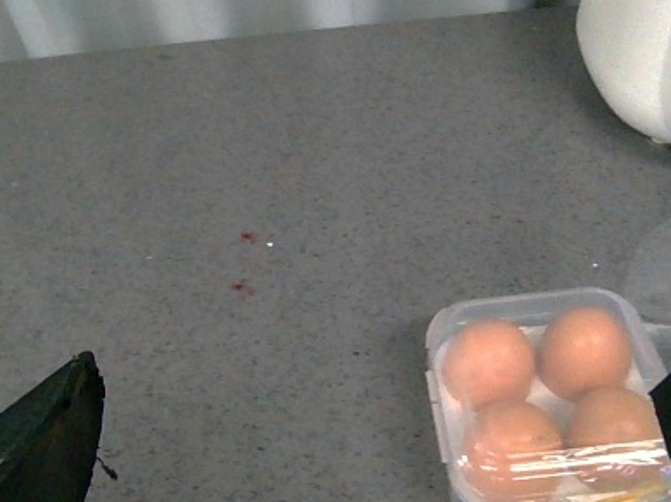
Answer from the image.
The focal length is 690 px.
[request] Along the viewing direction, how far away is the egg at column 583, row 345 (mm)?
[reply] 311 mm
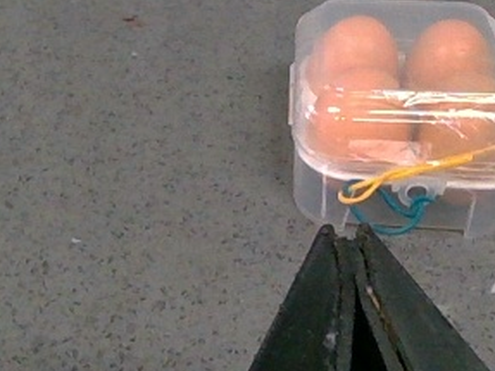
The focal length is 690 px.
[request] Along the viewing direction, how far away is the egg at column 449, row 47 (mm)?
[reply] 315 mm
